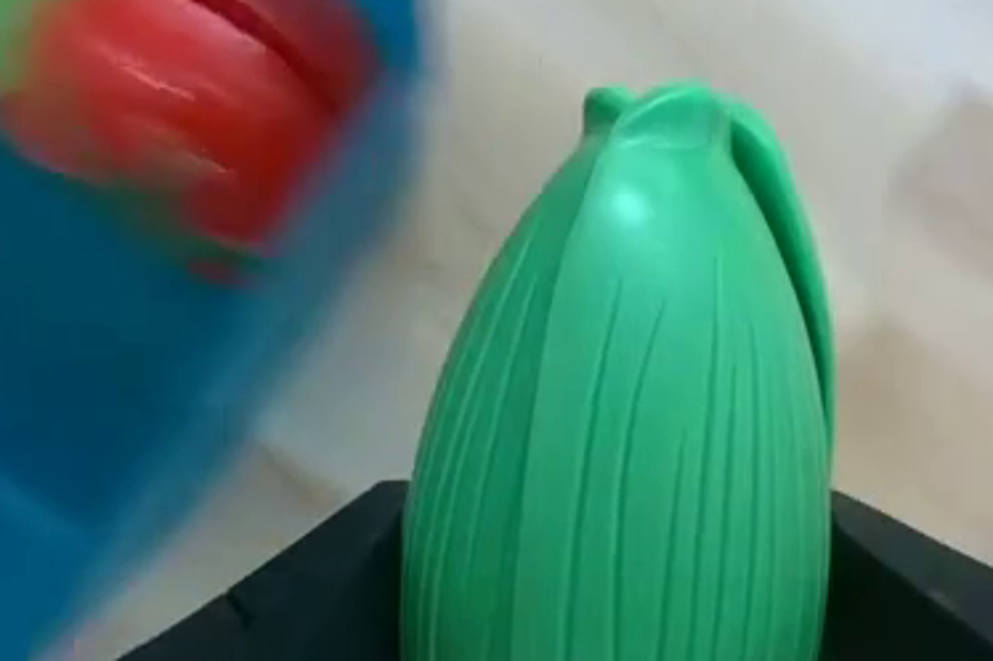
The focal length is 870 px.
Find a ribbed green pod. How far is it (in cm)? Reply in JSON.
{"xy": [622, 542], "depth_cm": 8.7}
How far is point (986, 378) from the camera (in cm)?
18.1
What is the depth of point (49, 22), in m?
0.129
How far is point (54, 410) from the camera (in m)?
0.177
